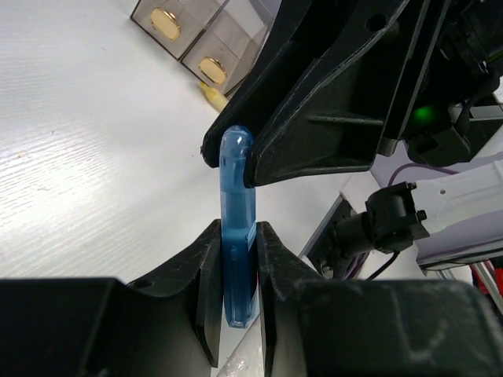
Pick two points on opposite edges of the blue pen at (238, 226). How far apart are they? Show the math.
Physical size ~ 1.3 cm
Edge pixels: (222, 227), (256, 226)
Apparent size = sqrt((256 - 222)**2 + (227 - 226)**2) = 34 px
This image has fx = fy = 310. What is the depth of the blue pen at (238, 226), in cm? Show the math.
Distance from the camera = focal length * physical size / apparent size = 310 * 1.3 / 34 = 11.9 cm
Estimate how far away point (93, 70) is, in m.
0.322
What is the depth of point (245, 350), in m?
0.314
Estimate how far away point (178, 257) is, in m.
0.095
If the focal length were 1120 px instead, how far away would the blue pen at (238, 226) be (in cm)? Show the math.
Distance from the camera = focal length * physical size / apparent size = 1120 * 1.3 / 34 = 42.8 cm
